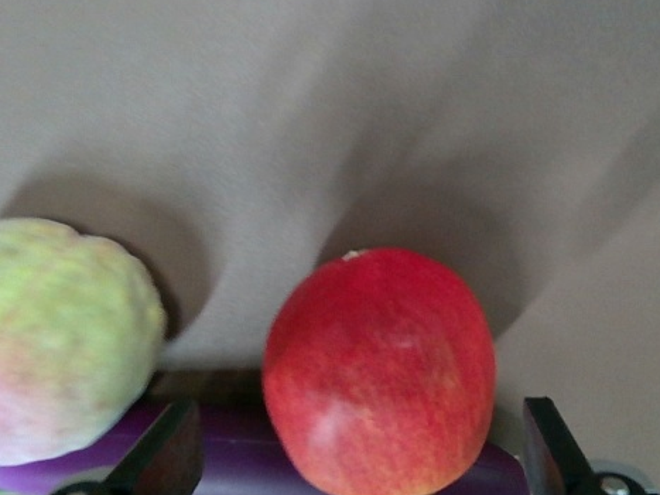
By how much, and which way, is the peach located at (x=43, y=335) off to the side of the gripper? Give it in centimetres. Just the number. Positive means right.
-8.8
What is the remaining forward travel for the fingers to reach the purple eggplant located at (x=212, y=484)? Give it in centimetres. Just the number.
2.8
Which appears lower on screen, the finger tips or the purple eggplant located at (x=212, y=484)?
the purple eggplant located at (x=212, y=484)
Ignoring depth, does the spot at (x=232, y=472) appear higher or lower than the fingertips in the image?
lower
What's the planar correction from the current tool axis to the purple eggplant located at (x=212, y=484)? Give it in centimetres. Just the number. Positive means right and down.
[-5.6, 4.2]
